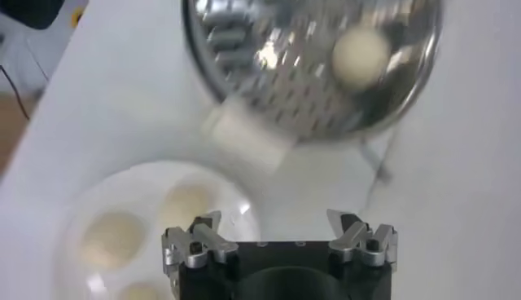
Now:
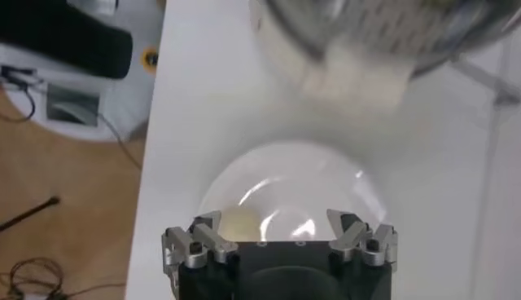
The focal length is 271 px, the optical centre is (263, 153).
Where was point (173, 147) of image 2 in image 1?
[57, 138]
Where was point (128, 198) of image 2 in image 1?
[8, 160]
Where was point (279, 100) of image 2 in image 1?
[188, 124]
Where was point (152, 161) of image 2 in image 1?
[25, 145]
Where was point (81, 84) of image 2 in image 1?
out of view
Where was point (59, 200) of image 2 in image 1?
out of view
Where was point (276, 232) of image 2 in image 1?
[145, 251]
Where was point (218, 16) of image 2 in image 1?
[151, 22]
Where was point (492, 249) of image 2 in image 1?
hidden
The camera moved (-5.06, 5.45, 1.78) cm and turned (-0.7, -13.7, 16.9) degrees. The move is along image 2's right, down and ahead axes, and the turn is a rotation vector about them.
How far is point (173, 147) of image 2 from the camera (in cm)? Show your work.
Match in image 1: (57, 138)
Lens distortion: small
With the camera's turn undone = (57, 138) rotated by (0.7, 13.7, -16.9) degrees = (148, 181)
Disparity in y = 181 - 147 = 34 px
Pixels from centre = 181 - 153 = 28 px
Depth = (focal length * move down - pixels from centre * move ahead) / disparity = (271 * 5.45 - 28 * 1.78) / 34 = (1476.95 - 49.84) / 34 = 1427.11 / 34 = 42.0 cm
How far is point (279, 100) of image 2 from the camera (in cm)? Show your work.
Match in image 1: (188, 124)
Lens distortion: small
With the camera's turn undone = (188, 124) rotated by (0.7, 13.7, -16.9) degrees = (248, 135)
Disparity in y = 135 - 100 = 35 px
Pixels from centre = 135 - 153 = -18 px
Depth = (focal length * move down - pixels from centre * move ahead) / disparity = (271 * 5.45 - (-18) * 1.78) / 35 = (1476.95 - (-32.04)) / 35 = 1508.99 / 35 = 43.1 cm
